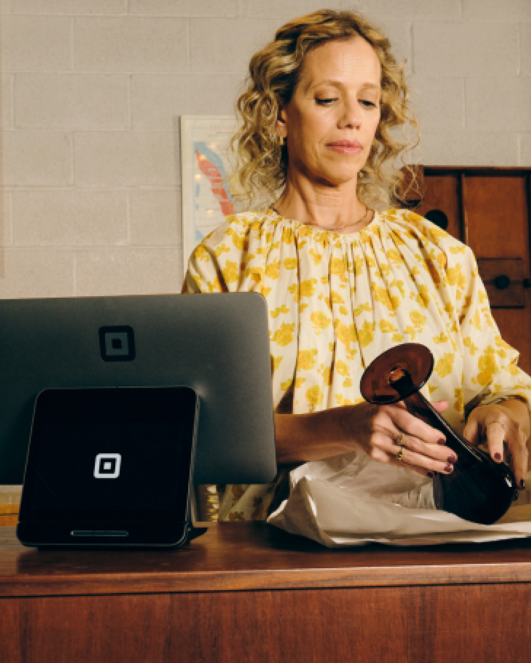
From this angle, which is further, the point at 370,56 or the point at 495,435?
the point at 370,56

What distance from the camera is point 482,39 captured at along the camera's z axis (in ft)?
9.20

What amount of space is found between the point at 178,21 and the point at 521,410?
7.06 feet

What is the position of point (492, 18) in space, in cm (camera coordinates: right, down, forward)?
(86, -119, 281)

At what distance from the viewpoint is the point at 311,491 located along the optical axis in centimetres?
77

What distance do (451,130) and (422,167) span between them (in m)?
0.20

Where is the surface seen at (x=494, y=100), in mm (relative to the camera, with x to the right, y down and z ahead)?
(859, -867, 2798)

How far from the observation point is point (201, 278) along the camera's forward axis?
1336mm

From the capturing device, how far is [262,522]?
0.99 meters

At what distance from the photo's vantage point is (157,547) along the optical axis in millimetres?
795

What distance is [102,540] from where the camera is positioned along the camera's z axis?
800 mm

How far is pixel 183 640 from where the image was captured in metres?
0.65

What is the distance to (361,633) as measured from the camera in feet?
2.14

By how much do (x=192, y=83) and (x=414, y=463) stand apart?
2216 mm

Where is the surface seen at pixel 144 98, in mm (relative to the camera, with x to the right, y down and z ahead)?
(-435, -838, 2673)

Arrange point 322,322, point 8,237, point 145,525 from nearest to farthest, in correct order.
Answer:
point 145,525 < point 322,322 < point 8,237

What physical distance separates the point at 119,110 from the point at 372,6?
1015 mm

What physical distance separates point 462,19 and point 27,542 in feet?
8.60

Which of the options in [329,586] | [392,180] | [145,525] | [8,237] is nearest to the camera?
[329,586]

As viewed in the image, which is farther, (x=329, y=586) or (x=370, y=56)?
(x=370, y=56)

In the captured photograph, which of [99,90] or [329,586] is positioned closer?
[329,586]

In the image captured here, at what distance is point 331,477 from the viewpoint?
39.9 inches

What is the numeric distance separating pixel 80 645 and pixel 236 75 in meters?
2.38
